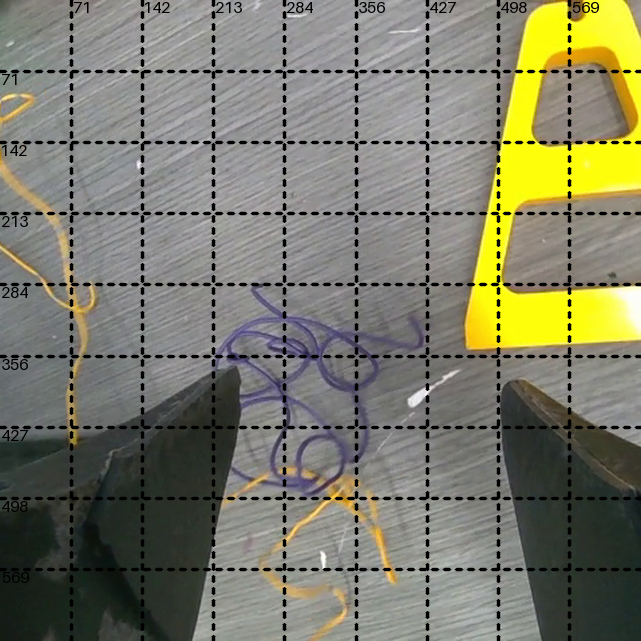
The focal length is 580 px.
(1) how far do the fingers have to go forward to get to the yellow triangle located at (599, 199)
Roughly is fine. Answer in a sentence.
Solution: To be level with the yellow triangle located at (599, 199), the gripper must still advance 10 centimetres.
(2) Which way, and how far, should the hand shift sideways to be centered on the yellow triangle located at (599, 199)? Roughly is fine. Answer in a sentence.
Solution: The left/right displacement of the yellow triangle located at (599, 199) relative to the tool tip is 9 centimetres to the right.
